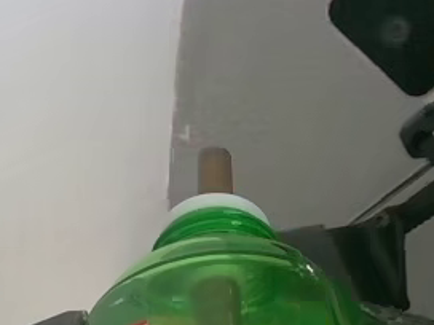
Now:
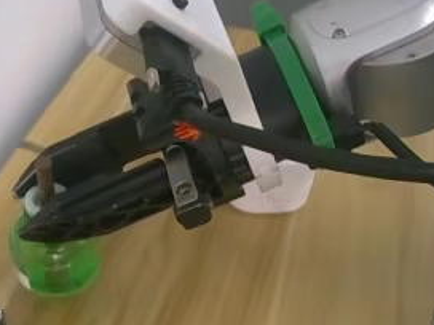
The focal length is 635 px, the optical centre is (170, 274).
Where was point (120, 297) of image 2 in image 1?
out of view
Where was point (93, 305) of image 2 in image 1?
out of view
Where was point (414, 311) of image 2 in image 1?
out of view
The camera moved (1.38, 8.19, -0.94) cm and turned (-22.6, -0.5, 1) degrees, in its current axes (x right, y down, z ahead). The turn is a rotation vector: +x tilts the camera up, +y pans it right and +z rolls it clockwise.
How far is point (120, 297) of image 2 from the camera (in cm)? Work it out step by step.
In image 1: out of view, so can't triangulate
Depth ≈ 32.8 cm
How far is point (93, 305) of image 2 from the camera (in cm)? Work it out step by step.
In image 1: out of view, so can't triangulate
Depth ≈ 32.4 cm
